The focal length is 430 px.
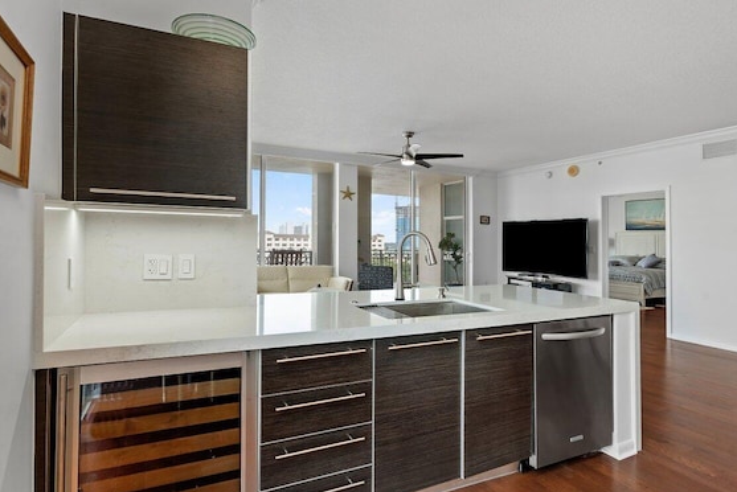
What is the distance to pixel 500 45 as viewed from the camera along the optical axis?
2.90 m

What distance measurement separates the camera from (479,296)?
2591mm

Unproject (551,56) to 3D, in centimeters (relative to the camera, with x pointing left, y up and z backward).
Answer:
(-129, 134, -304)

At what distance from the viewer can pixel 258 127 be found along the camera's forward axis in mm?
5216

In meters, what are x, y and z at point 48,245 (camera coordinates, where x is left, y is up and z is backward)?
(1.00, 0.00, -1.39)

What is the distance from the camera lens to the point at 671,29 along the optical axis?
2.61 m

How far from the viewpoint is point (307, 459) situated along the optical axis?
5.30 feet

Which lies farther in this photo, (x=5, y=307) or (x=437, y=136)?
(x=437, y=136)

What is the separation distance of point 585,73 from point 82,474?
3.81m

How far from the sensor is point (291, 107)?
4438mm

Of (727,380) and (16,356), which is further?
(727,380)

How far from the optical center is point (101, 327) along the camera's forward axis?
1.60 meters

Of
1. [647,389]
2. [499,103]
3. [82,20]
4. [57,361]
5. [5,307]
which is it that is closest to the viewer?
[5,307]

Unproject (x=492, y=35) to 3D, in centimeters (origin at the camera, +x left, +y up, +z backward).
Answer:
(-79, 134, -276)

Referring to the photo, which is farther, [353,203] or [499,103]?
[353,203]

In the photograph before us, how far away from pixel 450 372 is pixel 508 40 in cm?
218

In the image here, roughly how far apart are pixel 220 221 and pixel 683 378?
4035 millimetres

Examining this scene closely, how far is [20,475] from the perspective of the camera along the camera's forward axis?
1204 mm

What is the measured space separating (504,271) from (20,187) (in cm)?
752

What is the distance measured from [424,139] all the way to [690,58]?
2991 mm

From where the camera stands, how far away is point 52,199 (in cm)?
145

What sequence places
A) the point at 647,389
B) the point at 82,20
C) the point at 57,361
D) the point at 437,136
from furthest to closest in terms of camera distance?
the point at 437,136, the point at 647,389, the point at 82,20, the point at 57,361

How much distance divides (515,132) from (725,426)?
356 centimetres
